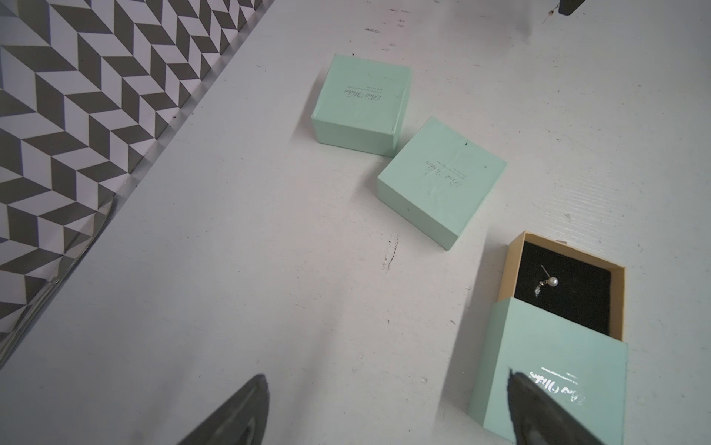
**Question:** Does the box at 361,104 have a width above 1 inch?
**Answer:** yes

**Question:** hey, in this photo is the earring on the left or right side of the box at 361,104?
**Answer:** right

**Question:** with the earring as reference, is the box at 361,104 up or down in the image
**Answer:** up

